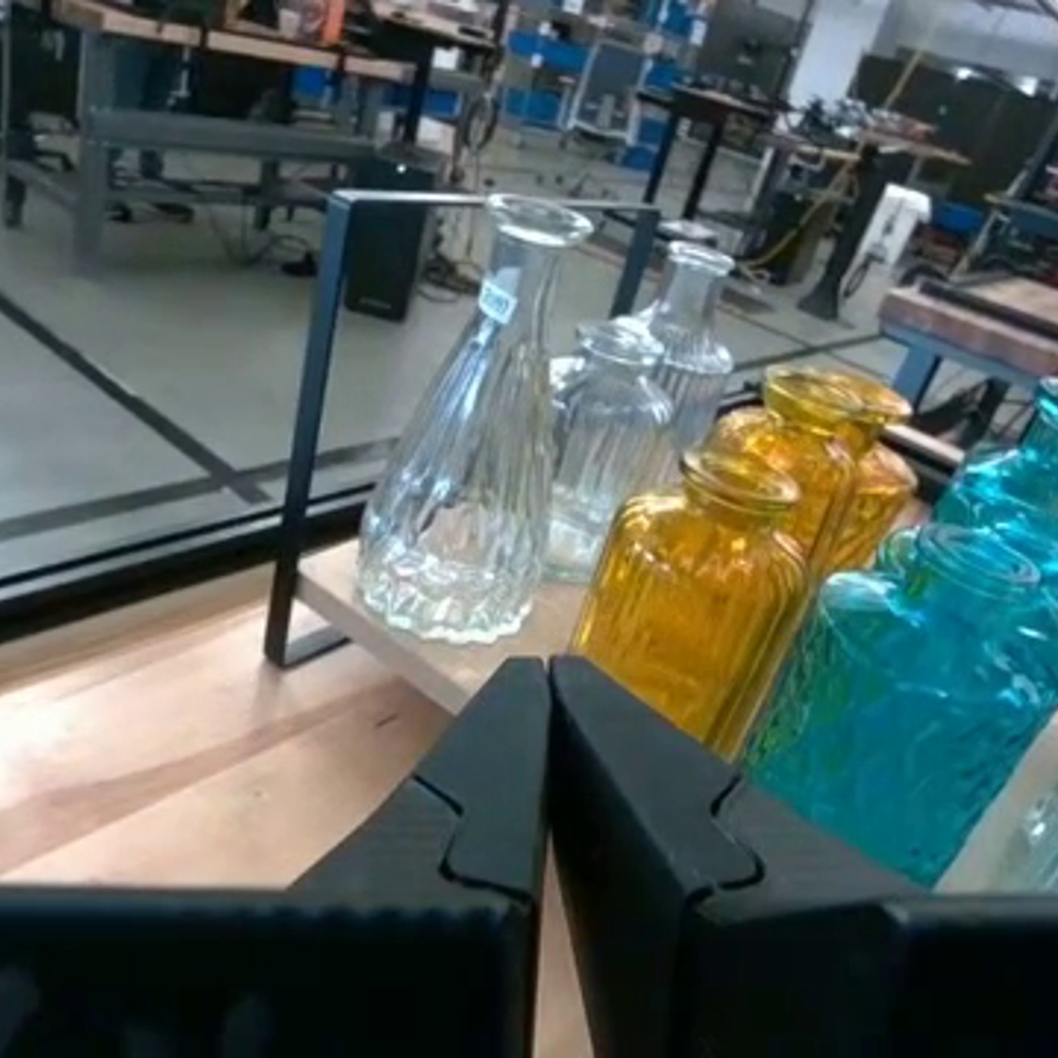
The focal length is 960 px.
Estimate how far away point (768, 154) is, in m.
4.561
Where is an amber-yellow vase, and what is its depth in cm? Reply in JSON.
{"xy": [700, 583], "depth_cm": 26.9}
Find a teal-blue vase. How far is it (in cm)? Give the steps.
Pixel: (927, 680)
Opposite edges: (814, 611), (1016, 763)
Apparent size = √((1016 − 814)² + (763 − 611)²) = 253 px
True size ≈ 6.1 cm
Distance from the camera = focal length × true size ÷ apparent size = 960 × 6.1 ÷ 253 = 23.1 cm
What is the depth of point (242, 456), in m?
2.374
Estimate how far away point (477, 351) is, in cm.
30.7
